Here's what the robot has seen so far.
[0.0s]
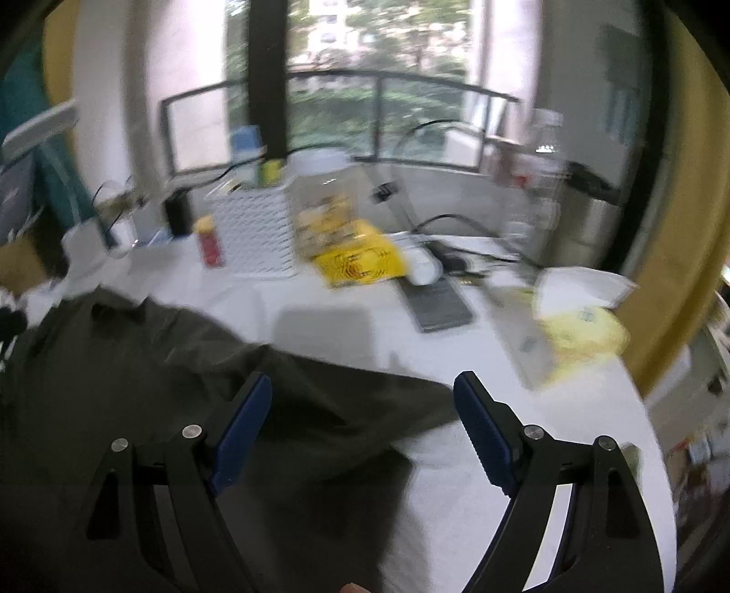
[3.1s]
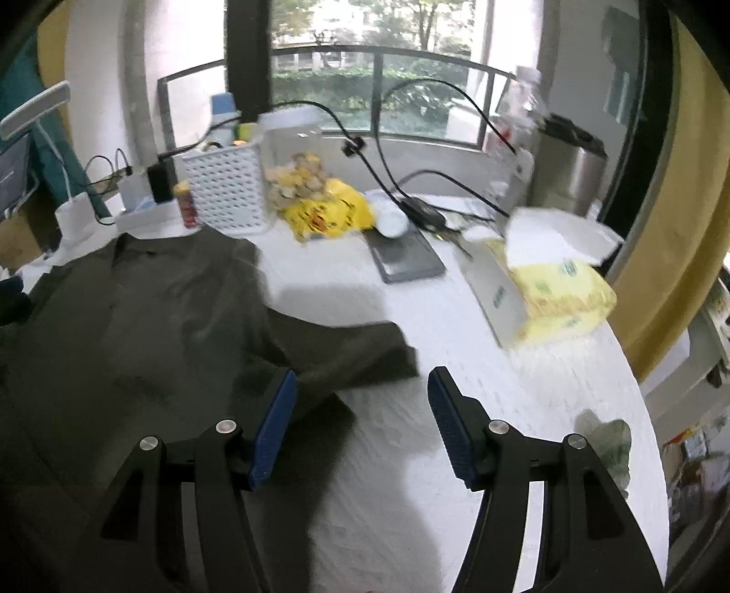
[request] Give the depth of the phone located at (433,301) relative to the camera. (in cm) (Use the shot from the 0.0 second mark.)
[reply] 29.9 cm
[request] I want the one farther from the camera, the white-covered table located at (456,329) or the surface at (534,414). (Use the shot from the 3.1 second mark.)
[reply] the white-covered table located at (456,329)
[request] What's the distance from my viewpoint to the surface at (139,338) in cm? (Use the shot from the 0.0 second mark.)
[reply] 24.8 cm
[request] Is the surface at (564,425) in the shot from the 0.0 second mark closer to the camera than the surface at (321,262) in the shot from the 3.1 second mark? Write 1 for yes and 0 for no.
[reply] 1
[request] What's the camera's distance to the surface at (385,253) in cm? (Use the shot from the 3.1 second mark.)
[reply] 28.1 cm
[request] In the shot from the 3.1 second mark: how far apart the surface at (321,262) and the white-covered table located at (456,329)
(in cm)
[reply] 14.6 cm
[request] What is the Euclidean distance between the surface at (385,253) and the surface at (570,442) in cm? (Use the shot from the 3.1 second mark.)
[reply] 24.2 cm
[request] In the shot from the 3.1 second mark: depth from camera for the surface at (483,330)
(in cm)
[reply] 21.7 cm
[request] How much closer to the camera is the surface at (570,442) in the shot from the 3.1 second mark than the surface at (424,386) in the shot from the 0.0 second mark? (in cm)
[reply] 13.1 cm
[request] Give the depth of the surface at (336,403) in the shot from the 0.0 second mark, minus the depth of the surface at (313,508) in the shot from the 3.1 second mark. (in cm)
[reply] 7.2 cm
